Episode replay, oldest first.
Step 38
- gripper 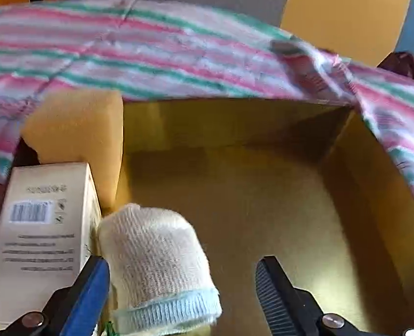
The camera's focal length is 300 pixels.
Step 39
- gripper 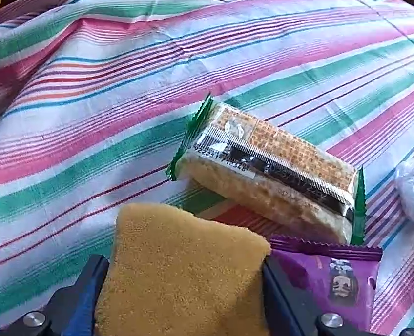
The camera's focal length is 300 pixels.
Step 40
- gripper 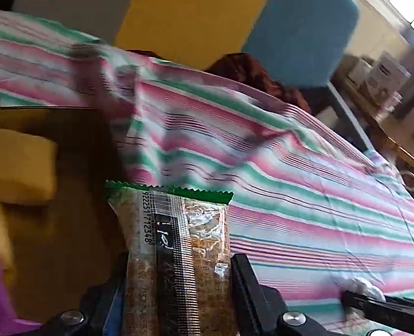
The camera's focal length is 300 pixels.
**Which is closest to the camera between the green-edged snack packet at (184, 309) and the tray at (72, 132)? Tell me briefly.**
Looks like the green-edged snack packet.

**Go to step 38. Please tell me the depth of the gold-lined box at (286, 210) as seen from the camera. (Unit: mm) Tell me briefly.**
226 millimeters, roughly.

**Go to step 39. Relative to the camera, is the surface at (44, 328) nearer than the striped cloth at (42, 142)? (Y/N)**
Y

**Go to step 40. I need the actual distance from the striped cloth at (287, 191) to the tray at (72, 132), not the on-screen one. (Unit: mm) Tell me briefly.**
About 289 millimeters apart.

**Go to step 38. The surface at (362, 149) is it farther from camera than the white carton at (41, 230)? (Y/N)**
Y

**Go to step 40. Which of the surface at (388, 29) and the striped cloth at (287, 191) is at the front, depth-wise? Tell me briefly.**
That would be the striped cloth at (287, 191).

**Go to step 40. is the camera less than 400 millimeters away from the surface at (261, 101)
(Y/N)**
N

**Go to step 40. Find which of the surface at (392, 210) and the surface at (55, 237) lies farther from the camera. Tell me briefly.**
The surface at (392, 210) is farther.

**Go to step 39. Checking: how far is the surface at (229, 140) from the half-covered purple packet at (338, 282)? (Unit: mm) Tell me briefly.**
Roughly 85 millimeters.

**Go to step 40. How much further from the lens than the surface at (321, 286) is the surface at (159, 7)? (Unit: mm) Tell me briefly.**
Approximately 485 millimeters.

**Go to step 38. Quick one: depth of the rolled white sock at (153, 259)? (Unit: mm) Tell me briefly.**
The depth is 142 millimeters.

